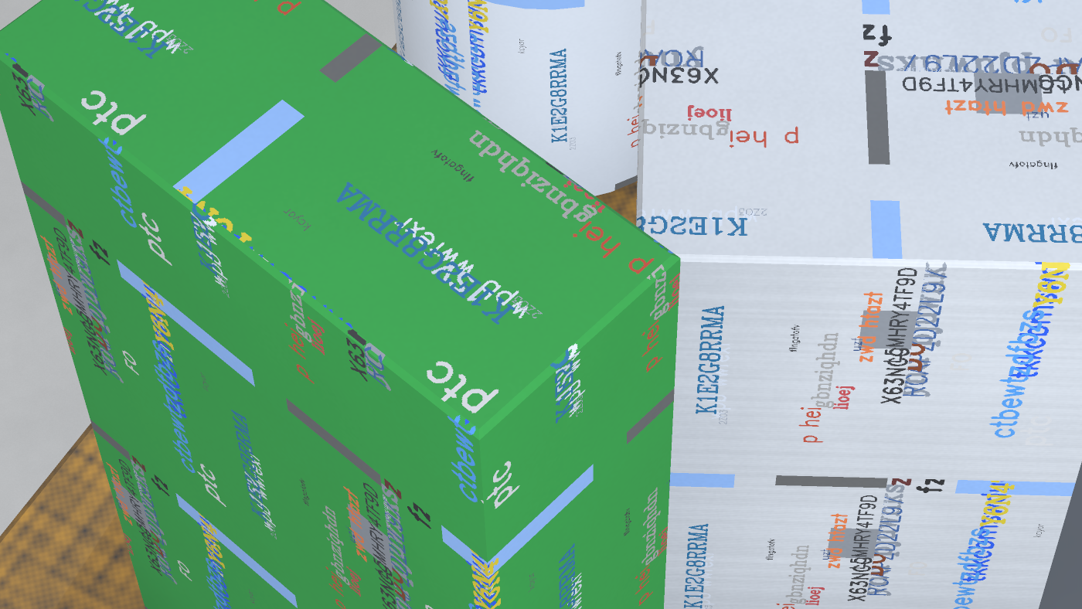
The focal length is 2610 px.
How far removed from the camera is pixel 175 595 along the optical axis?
46.5 cm

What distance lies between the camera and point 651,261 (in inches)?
13.05

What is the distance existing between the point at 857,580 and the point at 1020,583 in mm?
29

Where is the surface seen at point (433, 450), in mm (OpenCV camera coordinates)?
(-14, 18, 330)

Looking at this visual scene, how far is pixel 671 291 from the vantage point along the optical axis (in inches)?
13.25

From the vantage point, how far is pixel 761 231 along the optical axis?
1.266 feet

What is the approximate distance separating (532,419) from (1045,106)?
11.6 centimetres

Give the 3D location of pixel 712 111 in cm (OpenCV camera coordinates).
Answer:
(2.6, -3.0, 39.9)

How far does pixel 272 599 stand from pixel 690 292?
0.292 ft

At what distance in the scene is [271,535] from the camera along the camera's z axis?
0.402 metres

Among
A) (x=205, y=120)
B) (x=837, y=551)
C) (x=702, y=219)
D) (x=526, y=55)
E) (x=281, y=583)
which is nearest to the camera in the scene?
(x=205, y=120)

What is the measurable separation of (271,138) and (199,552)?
114 millimetres

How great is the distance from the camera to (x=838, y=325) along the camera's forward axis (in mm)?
396

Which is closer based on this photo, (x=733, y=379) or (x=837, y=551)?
(x=733, y=379)

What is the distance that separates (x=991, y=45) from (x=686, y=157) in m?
0.053

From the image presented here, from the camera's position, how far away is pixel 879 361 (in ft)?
1.323

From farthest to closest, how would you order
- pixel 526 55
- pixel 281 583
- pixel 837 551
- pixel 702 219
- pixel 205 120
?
pixel 526 55 → pixel 837 551 → pixel 281 583 → pixel 702 219 → pixel 205 120

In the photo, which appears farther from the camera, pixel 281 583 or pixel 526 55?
pixel 526 55

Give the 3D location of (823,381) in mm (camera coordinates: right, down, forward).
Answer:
(44, 12, 409)

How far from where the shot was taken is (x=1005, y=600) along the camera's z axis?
1.523 feet

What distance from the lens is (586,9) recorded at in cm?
49.5

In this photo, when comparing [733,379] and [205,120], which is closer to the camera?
[205,120]

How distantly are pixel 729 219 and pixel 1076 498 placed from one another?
15.0 centimetres
